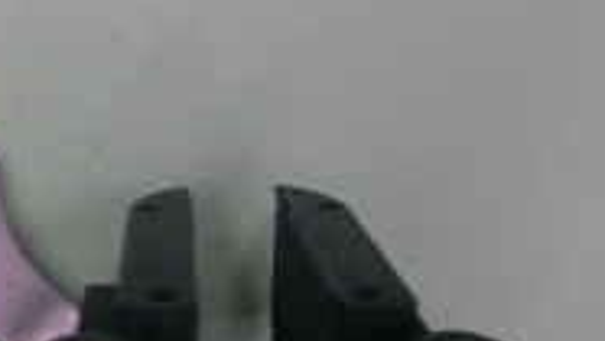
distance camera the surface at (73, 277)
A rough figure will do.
about 10 cm
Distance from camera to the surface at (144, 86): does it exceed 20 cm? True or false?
false
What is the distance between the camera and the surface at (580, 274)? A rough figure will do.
about 14 cm
